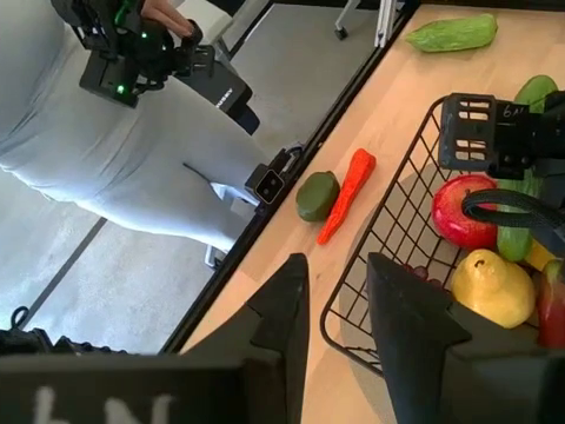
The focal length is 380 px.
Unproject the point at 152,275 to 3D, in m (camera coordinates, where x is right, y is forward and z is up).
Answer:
(-0.655, 1.936, -0.317)

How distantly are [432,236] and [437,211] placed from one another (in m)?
0.062

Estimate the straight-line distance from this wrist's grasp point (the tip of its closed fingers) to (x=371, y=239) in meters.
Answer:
0.401

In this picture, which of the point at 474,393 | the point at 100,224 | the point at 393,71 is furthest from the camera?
the point at 100,224

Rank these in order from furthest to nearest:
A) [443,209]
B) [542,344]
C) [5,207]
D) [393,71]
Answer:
[5,207], [393,71], [443,209], [542,344]

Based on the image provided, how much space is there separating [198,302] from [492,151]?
466 millimetres

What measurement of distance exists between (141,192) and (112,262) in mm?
1555

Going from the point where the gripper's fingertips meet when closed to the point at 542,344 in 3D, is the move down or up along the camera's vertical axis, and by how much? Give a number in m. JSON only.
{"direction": "down", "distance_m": 0.104}

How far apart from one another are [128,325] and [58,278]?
73.6cm

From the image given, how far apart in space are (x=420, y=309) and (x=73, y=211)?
278.9 cm

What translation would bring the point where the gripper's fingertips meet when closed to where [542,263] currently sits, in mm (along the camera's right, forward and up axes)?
(224, 226, -29)

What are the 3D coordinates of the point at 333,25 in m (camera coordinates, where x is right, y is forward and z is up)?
(0.301, 2.186, 1.095)

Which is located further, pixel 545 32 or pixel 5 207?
pixel 5 207

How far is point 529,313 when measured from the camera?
1.137 ft

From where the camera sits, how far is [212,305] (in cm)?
58.2

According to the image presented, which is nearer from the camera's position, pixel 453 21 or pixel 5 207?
pixel 453 21

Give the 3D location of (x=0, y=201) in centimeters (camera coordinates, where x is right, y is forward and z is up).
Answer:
(-221.8, 304.6, 8.0)

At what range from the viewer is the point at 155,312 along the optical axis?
1810mm

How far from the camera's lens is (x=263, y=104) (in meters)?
2.146

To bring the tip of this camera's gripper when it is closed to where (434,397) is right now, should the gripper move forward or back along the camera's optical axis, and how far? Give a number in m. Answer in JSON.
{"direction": "back", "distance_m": 0.045}

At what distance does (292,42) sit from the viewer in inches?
90.27

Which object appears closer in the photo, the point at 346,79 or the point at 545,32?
the point at 545,32

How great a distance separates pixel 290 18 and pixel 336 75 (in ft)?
2.463

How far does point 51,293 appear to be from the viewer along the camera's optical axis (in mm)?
2255

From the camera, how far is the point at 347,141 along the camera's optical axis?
598 millimetres

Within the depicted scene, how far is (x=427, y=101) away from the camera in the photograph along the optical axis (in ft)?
1.832

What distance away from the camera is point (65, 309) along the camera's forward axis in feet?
6.980
